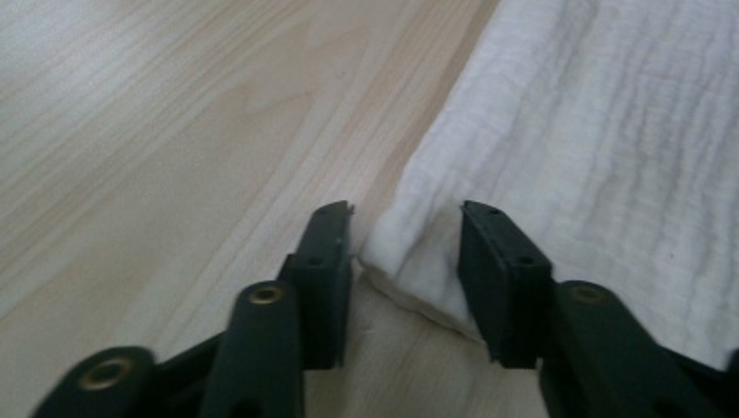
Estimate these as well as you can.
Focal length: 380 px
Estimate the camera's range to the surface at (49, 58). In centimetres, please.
13.6 centimetres
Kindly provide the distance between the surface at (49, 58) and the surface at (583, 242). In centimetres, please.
18.7 centimetres
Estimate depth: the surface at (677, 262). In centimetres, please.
10.4 centimetres
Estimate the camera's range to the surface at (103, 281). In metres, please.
0.106 metres
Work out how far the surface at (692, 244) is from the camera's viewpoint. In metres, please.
0.117 metres
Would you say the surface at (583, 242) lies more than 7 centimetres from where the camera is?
yes
